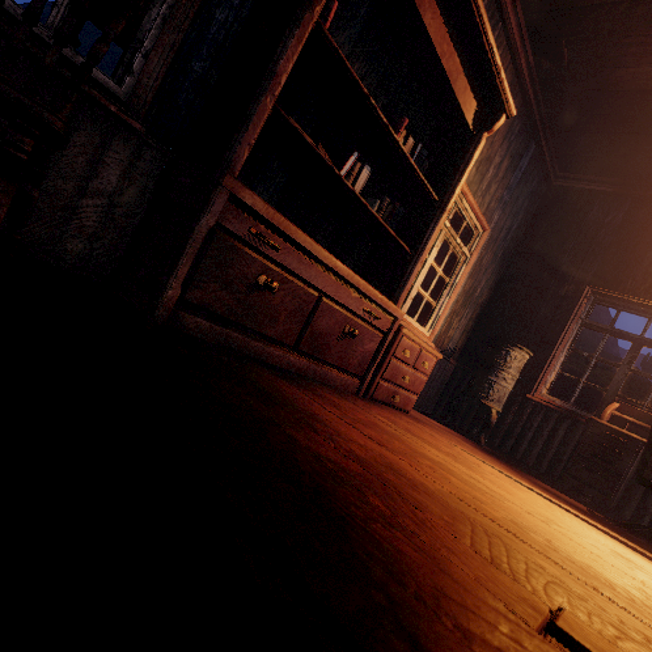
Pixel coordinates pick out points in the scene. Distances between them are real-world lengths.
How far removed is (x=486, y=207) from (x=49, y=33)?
15.0ft

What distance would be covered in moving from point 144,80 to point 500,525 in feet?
8.47

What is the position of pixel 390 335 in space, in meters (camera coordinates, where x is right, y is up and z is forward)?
(0.55, -0.09, 3.50)

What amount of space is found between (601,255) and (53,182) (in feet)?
19.7

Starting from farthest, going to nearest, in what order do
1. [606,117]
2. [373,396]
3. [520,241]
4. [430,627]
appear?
[520,241] > [606,117] > [373,396] > [430,627]

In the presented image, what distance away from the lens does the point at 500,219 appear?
5.58m

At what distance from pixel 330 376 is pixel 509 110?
8.54 ft

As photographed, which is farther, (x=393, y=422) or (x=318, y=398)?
(x=393, y=422)

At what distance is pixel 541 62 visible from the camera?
4587 mm

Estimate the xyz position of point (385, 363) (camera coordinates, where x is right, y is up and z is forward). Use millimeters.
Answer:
(514, -330, 3566)

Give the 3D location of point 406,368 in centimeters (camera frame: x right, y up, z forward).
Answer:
(75, -40, 384)

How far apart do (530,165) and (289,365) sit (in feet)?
15.5

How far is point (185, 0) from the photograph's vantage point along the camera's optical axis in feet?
7.23

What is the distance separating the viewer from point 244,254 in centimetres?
227

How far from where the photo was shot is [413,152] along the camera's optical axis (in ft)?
11.6

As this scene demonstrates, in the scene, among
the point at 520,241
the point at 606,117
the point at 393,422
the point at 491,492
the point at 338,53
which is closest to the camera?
the point at 491,492

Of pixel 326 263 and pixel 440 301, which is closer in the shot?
pixel 326 263

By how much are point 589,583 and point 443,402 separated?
15.9ft

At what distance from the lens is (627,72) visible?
13.8ft

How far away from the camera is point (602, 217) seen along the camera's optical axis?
565cm

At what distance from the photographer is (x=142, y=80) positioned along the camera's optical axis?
2.19 metres

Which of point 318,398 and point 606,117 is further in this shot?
point 606,117

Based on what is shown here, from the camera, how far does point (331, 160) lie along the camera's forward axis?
3171mm
